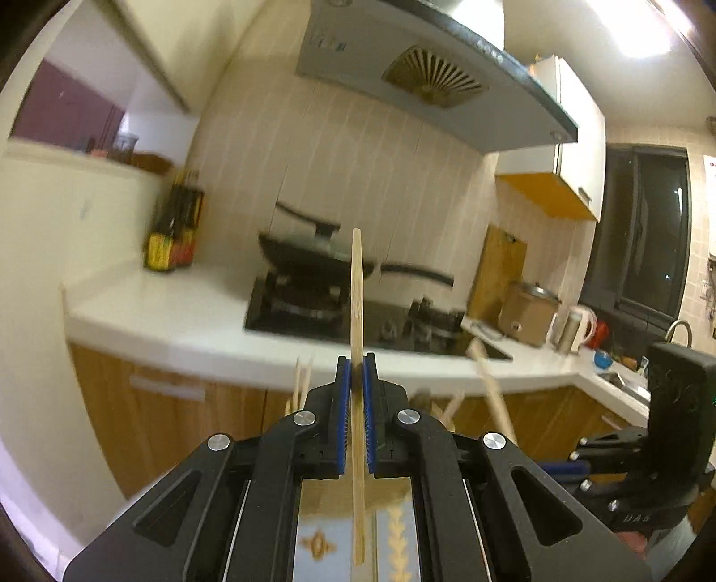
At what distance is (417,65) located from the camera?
0.60 metres

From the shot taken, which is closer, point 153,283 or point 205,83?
point 153,283

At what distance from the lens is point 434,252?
1128mm

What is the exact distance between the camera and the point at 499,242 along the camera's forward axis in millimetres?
1203

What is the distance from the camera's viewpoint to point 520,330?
1.00 m

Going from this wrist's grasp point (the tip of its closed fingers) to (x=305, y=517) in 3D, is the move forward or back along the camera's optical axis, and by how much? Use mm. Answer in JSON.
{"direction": "forward", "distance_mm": 113}

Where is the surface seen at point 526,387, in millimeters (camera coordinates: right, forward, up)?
(477, 646, -256)

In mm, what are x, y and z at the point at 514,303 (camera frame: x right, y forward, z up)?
(668, 1035, -28)

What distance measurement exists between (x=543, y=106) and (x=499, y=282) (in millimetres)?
882

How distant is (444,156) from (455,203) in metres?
0.21

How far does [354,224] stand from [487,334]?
67.0 cm

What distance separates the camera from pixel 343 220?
979 millimetres

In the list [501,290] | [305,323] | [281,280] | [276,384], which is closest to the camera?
[276,384]

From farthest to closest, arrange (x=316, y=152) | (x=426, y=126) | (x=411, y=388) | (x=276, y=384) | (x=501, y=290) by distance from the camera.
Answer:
(x=501, y=290)
(x=426, y=126)
(x=316, y=152)
(x=411, y=388)
(x=276, y=384)

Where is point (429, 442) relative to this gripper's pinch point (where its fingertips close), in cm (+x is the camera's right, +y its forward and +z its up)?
(2.0, -6.2, -0.6)

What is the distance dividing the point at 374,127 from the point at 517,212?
0.86 metres

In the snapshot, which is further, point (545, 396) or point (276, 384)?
point (545, 396)

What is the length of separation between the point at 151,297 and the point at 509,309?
1246 millimetres

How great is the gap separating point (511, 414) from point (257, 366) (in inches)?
28.99

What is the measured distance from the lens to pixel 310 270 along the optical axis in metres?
0.61

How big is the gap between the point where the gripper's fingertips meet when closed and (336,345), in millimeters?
399

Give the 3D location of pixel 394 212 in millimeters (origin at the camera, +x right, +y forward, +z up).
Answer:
(143, 1028, 328)

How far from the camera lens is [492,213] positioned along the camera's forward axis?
116.7cm

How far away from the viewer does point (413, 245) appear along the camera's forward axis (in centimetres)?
109.0

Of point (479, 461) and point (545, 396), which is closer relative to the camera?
point (479, 461)

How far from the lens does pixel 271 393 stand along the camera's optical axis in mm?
423

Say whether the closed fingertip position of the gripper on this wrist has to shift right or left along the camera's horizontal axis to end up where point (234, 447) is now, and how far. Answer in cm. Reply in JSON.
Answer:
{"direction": "left", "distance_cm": 3.5}
